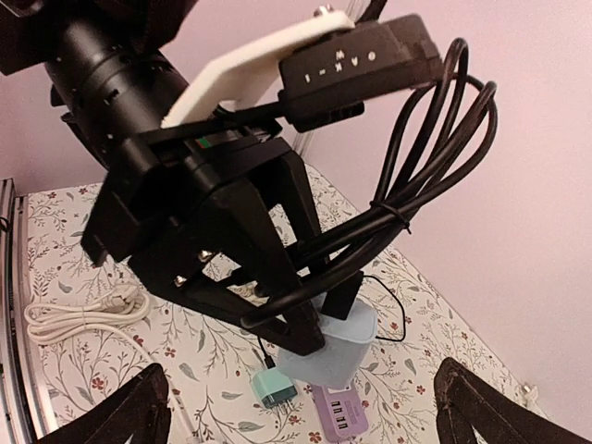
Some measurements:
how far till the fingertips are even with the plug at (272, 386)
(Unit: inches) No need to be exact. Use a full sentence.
In the gripper's forward direction, the gap from the tips to the plug at (272, 386) measures 7 in.
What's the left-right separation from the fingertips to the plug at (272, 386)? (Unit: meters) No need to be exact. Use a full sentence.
The lateral move that lines the hand up with the plug at (272, 386) is 0.03 m to the left.
